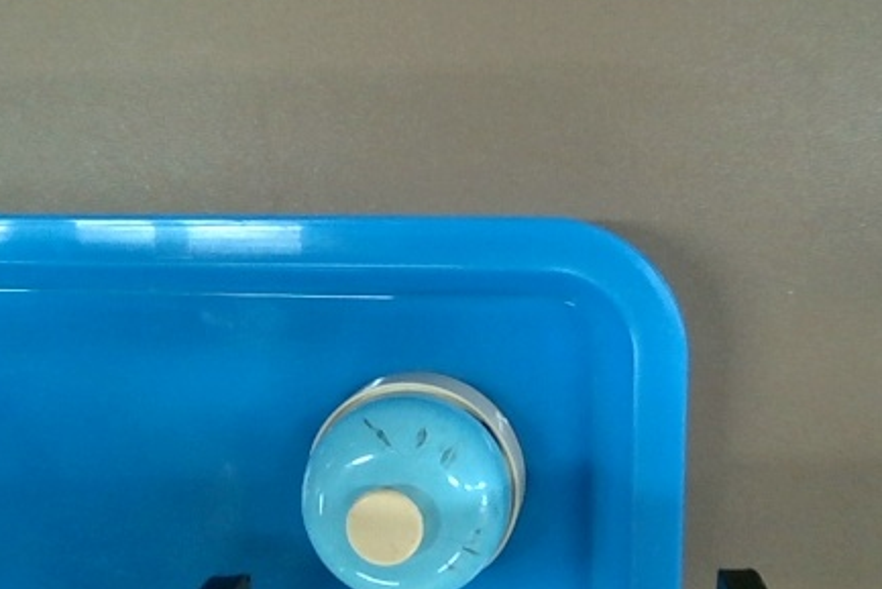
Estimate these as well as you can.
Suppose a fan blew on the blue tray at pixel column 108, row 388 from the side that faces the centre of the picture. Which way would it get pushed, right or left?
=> left
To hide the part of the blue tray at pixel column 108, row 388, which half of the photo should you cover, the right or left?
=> left
